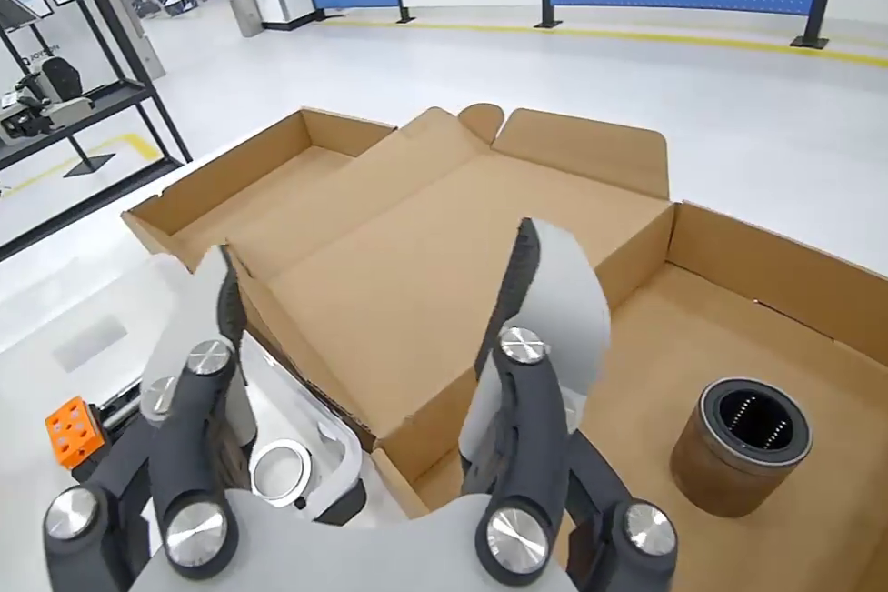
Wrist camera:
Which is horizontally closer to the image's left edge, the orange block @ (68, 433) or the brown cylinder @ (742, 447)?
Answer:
The orange block.
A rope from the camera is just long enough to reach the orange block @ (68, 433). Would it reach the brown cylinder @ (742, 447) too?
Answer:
Yes.
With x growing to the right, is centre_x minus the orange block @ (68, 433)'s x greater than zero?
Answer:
Yes.
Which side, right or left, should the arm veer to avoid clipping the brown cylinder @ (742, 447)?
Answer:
Left.
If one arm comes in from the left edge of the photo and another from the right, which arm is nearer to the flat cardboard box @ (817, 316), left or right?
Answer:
Right.
